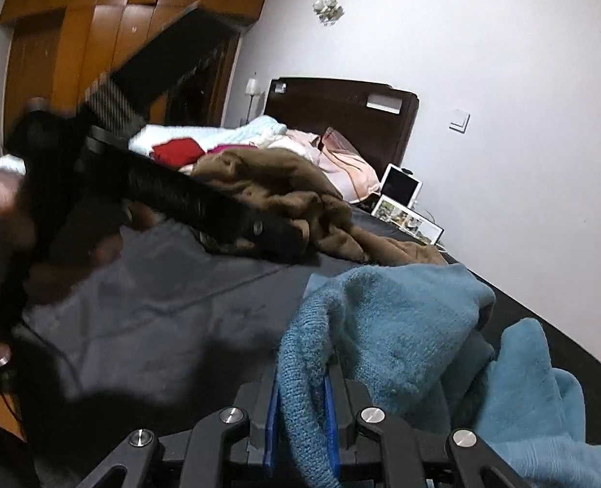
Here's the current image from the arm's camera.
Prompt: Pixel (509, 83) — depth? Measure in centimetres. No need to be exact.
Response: 83 centimetres.

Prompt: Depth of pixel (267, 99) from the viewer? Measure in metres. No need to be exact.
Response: 2.58 metres.

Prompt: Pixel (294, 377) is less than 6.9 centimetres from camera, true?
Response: Nope.

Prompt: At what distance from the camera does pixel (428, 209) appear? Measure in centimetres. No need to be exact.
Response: 124 centimetres.

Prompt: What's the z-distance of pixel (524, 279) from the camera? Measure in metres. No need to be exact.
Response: 0.85 metres.

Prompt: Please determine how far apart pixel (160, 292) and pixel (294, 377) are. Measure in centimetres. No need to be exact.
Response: 26 centimetres.

